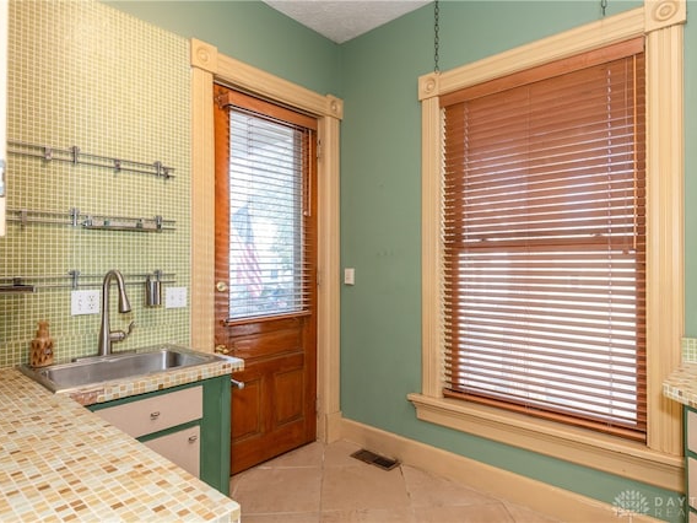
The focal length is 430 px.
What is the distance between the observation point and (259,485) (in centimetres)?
248

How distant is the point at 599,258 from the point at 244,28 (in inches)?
94.2

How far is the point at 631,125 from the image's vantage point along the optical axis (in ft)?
6.53

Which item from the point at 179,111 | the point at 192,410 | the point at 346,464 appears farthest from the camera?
the point at 346,464

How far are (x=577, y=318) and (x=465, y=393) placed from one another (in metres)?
0.79

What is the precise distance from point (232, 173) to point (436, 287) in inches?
56.5

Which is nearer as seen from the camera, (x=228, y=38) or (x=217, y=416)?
(x=217, y=416)

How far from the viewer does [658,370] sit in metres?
1.89

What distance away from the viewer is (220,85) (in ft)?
8.32

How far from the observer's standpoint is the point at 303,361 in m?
3.05

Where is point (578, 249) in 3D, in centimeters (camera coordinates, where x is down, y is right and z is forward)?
(-6, 116, 212)

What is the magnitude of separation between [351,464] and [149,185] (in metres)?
2.05

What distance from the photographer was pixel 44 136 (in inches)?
73.6

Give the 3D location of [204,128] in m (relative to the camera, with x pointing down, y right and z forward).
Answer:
(-0.75, -0.81, 2.41)

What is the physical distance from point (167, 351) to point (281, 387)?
97 centimetres

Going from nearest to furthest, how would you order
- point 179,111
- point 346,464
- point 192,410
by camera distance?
point 192,410 → point 179,111 → point 346,464

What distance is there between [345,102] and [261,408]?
2.25 m

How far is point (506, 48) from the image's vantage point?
238cm

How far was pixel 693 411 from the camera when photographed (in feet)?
4.87

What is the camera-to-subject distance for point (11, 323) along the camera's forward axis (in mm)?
1779

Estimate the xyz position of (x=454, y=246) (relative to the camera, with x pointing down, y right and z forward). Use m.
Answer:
(-0.09, 0.65, 2.59)

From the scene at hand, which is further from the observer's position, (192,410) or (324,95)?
(324,95)

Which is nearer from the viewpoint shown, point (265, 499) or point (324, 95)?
point (265, 499)
